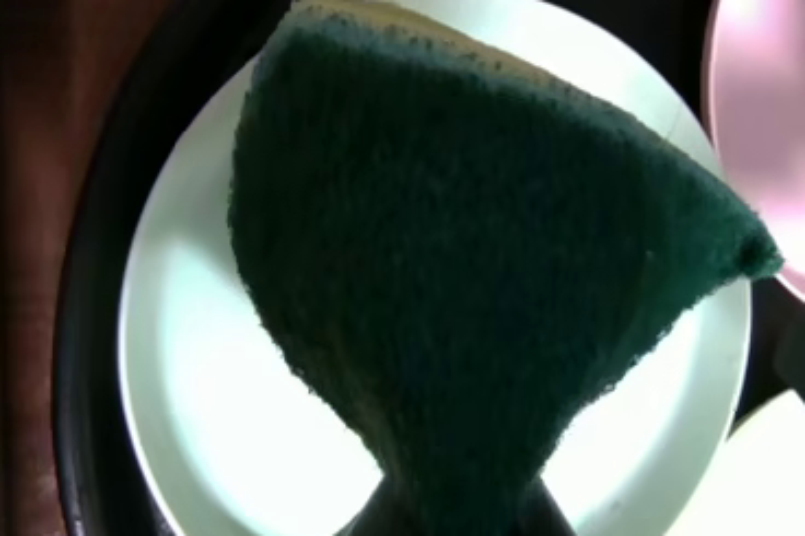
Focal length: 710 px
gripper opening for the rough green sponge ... 5 cm
